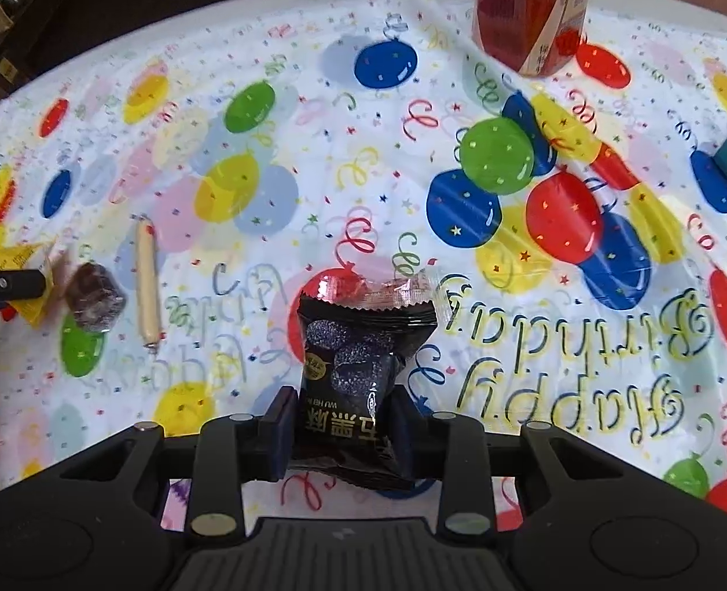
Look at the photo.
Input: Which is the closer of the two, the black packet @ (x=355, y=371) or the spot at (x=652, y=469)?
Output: black packet @ (x=355, y=371)
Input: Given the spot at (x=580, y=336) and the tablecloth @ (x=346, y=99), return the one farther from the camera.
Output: tablecloth @ (x=346, y=99)
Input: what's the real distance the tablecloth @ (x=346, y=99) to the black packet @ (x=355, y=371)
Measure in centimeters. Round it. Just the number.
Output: 19
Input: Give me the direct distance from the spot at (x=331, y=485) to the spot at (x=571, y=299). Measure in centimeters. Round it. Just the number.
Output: 15
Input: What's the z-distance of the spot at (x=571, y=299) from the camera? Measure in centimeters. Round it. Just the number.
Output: 20
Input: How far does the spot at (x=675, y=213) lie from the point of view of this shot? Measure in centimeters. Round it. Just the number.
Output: 20
